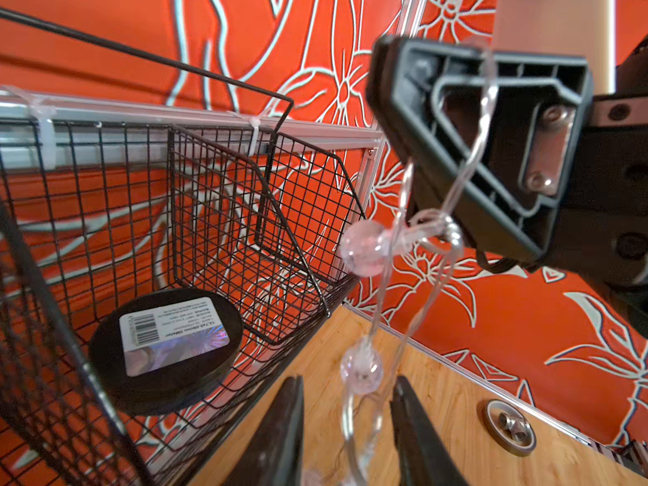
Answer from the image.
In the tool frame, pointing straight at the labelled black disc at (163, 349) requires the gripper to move down.
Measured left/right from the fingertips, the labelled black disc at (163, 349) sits 111 mm to the left.
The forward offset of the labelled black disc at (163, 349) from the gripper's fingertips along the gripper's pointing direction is 56 mm.
